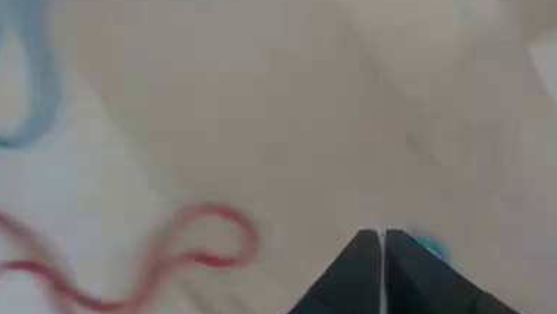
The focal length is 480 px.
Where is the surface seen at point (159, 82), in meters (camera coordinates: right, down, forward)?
(-0.042, -0.026, 0.178)

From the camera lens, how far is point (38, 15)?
18.0 cm

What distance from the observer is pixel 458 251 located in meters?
0.173

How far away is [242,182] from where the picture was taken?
7.12 inches

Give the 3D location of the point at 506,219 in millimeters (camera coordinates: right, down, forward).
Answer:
(85, 23, 168)

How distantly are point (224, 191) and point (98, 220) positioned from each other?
0.052 meters

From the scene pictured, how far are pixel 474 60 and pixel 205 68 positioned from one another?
94 millimetres

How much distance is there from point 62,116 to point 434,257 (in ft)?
0.501

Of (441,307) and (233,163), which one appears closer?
(441,307)

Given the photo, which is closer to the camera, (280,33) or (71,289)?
(280,33)

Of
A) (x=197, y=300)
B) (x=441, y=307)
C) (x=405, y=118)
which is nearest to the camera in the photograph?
(x=441, y=307)

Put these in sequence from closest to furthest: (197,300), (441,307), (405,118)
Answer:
(441,307), (405,118), (197,300)

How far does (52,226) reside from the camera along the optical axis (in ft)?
0.644

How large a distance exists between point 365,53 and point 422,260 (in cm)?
9.8

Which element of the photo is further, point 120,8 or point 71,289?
point 71,289

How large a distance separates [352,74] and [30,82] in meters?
0.117

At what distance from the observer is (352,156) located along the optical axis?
0.566ft

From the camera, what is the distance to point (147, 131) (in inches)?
7.18

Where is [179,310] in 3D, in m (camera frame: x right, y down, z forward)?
(-0.039, 0.062, 0.196)

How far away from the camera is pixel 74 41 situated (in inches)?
7.07

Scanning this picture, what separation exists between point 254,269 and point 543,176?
114mm

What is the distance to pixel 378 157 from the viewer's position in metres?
0.171

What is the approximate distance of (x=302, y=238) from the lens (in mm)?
182
